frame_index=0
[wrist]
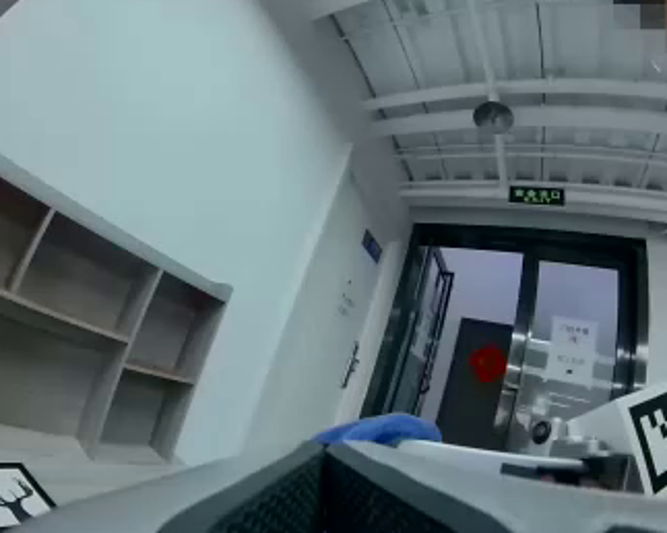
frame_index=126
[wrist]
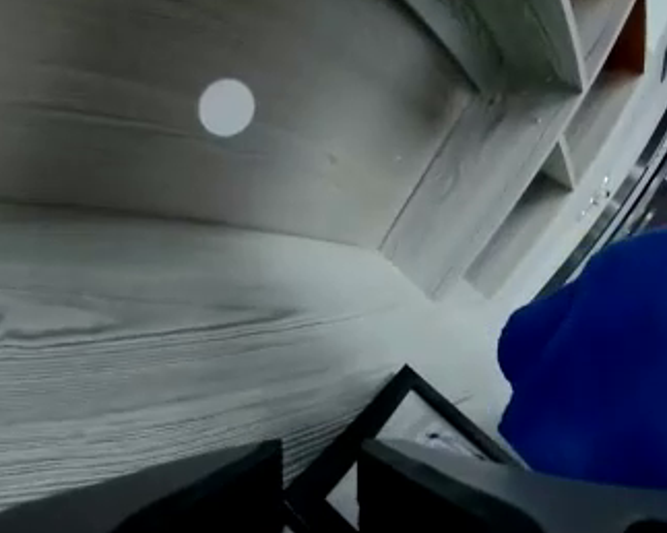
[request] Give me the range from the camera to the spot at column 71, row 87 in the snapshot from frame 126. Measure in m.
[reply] ~0.16 m
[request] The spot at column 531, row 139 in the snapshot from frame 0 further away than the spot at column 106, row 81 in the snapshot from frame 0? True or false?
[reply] True
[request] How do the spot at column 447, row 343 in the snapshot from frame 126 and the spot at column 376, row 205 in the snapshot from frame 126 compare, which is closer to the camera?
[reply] The spot at column 447, row 343 in the snapshot from frame 126
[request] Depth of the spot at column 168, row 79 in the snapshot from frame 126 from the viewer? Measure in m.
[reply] ~0.20 m
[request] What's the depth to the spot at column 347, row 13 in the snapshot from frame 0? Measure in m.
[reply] ~1.48 m
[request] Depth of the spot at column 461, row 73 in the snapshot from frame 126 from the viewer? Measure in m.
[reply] ~0.35 m
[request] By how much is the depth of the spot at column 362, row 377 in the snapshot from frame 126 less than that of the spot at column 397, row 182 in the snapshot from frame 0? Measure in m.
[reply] 2.18 m
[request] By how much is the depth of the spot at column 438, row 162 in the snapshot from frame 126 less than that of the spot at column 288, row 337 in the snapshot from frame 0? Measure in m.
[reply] 1.03 m
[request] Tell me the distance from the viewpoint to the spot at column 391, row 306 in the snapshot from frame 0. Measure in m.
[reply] ~2.49 m
